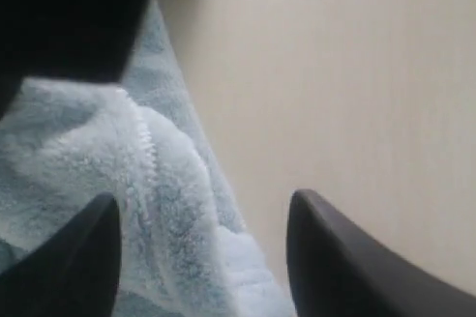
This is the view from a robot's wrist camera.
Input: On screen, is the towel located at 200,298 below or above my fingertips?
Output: below
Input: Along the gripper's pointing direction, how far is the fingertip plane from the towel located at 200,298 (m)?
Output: 0.036
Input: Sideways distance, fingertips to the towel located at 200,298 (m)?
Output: left: 0.003
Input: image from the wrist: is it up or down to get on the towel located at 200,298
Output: down
